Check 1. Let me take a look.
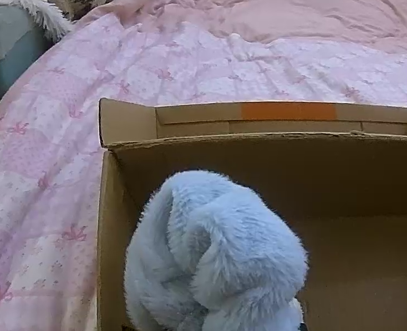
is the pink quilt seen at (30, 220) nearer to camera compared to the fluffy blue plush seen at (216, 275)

No

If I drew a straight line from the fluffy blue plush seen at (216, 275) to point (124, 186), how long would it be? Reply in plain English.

My estimate is 10.6 cm.

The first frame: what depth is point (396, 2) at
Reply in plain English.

Roughly 106.4 cm from the viewpoint.

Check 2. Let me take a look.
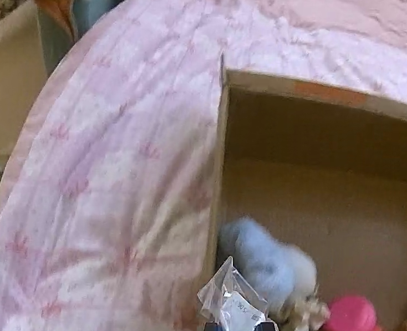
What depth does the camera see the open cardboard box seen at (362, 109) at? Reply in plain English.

About 24.2 cm.

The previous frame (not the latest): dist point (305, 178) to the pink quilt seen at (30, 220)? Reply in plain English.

roughly 25.8 cm

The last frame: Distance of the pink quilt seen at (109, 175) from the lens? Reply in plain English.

35.8 cm.

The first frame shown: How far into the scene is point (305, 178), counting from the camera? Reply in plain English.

Approximately 19.2 cm.

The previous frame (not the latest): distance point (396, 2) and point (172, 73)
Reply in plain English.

Roughly 104.3 cm.

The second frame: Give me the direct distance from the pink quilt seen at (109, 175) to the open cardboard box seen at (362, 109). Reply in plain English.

Somewhere around 25.6 cm.

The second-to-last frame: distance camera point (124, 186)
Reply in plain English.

I'd say 17.8 cm.

